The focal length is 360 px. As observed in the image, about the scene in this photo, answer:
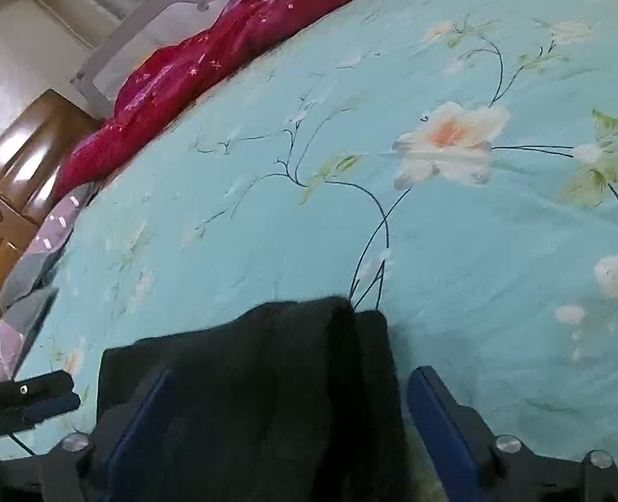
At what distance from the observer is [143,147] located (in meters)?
1.074

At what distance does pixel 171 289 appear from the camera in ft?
1.246

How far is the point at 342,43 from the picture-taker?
0.547m

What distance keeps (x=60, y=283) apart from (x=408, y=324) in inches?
36.48

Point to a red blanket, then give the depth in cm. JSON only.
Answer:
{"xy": [207, 58], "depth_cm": 91.0}

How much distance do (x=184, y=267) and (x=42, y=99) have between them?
2.012 metres

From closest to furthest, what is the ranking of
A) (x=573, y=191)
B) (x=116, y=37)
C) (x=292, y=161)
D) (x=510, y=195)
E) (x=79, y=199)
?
(x=573, y=191), (x=510, y=195), (x=292, y=161), (x=79, y=199), (x=116, y=37)

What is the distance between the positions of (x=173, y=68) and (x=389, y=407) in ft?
4.153

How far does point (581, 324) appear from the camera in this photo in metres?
0.127

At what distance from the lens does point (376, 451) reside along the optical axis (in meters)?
0.140

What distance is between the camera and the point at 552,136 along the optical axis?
19.1 cm

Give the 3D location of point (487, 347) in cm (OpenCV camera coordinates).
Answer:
(8.5, 4.4, 15.2)

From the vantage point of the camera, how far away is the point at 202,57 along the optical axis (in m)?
0.912

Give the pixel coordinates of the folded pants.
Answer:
(259, 415)

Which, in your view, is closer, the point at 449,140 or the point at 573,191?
the point at 573,191

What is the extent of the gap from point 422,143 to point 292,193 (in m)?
0.132

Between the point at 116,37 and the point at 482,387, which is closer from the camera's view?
the point at 482,387

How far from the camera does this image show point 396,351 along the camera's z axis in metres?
0.180

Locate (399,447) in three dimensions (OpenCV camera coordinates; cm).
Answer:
(4.2, 8.8, 14.2)
